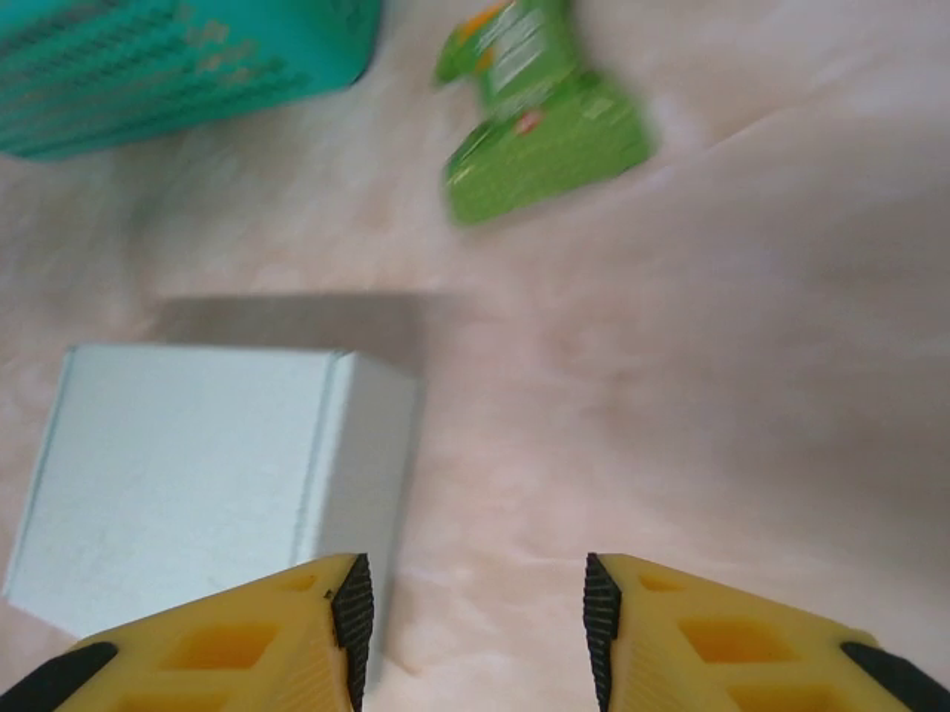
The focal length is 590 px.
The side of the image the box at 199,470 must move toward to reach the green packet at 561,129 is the right.
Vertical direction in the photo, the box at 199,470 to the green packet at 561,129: up.
